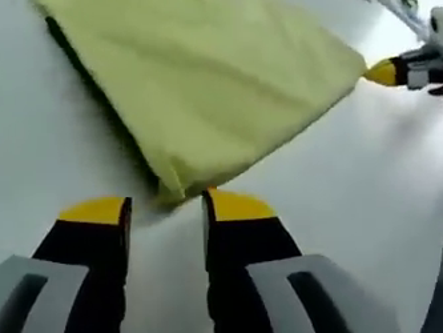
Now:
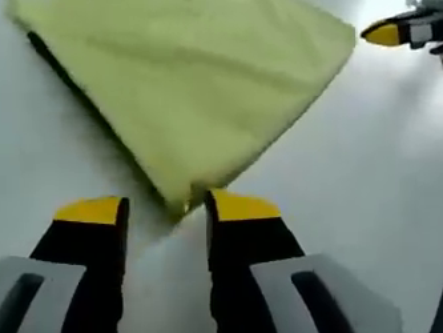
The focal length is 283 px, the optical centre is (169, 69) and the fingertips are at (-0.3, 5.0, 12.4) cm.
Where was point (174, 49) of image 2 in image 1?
[188, 55]
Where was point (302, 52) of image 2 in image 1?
[309, 73]
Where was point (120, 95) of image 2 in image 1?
[132, 91]
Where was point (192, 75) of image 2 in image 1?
[202, 81]
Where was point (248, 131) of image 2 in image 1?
[249, 141]
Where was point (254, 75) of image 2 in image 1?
[262, 89]
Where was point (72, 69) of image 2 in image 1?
[88, 62]
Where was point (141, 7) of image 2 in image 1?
[159, 9]
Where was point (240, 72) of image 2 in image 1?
[248, 85]
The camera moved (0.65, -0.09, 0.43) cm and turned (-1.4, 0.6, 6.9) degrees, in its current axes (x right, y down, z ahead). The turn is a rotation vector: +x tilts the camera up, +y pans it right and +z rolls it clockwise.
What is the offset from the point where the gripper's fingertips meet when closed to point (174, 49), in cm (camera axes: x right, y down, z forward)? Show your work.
Same point in image 1: (188, 55)
Lens distortion: small
Without the rotation = (188, 55) rotated by (1.4, -0.6, -6.9) degrees = (183, 46)
Parallax in x = 183 - 174 = 9 px, too small to triangulate
Depth by eye ~ 21.1 cm
Right of the camera = (x - centre x) * depth / focal length = (174 - 169) * 21.1 / 283 = 0.4 cm
Down from the camera = (y - centre y) * depth / focal length = (49 - 69) * 21.1 / 283 = -1.5 cm
From the fingertips = (right, down, depth) - fingertips = (0.4, -1.5, 21.1) - (-0.3, 5.0, 12.4) = (0.7, -6.5, 8.7) cm
If I closed now, would that point be between the fingertips? no
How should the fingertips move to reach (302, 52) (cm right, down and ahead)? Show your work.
Same point in image 1: (309, 73)
Lens distortion: too large to triangulate
Depth by eye ~ 26.7 cm
Right of the camera ~ 13.6 cm
Down from the camera ~ -1.7 cm
From the fingertips = (right, down, depth) - fingertips = (13.6, -1.7, 26.7) - (-0.3, 5.0, 12.4) = (13.9, -6.7, 14.3) cm
If I closed now, would that point be between the fingertips? no
